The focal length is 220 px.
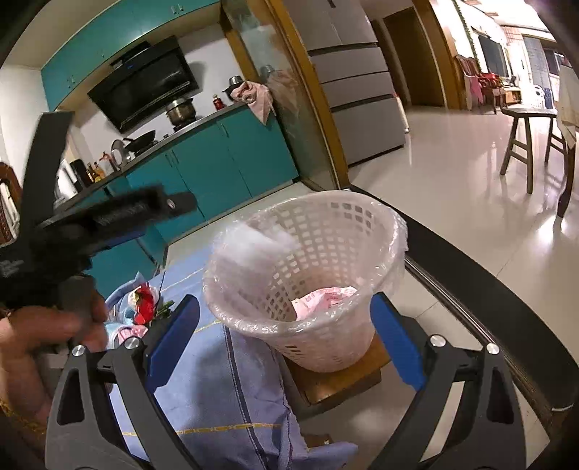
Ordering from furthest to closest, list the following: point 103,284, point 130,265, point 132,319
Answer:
point 130,265
point 103,284
point 132,319

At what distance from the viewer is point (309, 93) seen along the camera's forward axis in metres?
0.861

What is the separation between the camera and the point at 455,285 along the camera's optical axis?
0.584 metres

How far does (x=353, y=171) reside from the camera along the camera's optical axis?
1.642 meters

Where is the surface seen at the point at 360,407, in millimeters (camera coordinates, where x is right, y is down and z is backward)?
(191, 448, -425)

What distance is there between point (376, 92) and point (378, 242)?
69.10 inches

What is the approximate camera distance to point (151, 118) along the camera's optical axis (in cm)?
159.0

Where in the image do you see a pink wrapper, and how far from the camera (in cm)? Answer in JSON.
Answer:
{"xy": [322, 300], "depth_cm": 35.8}

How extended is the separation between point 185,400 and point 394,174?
159.8cm

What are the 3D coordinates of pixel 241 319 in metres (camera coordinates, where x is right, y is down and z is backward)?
(-0.047, 0.088, -0.218)

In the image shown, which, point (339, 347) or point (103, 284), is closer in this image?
point (339, 347)

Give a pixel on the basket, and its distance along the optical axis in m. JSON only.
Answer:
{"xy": [326, 224], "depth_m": 0.408}

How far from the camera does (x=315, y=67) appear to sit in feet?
4.142

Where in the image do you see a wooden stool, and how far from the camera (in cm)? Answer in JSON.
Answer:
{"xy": [337, 383], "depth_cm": 34.0}

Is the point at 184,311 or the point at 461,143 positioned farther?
the point at 461,143

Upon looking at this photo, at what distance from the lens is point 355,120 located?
1527 mm

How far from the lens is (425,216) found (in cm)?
94.0

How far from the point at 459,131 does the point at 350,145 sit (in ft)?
4.716

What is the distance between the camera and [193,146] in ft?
4.778

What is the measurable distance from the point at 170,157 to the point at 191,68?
1000 mm

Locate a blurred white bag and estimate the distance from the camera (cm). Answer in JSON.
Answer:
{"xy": [261, 239], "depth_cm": 40.9}

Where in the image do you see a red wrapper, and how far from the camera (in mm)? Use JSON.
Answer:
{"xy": [143, 300], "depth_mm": 324}
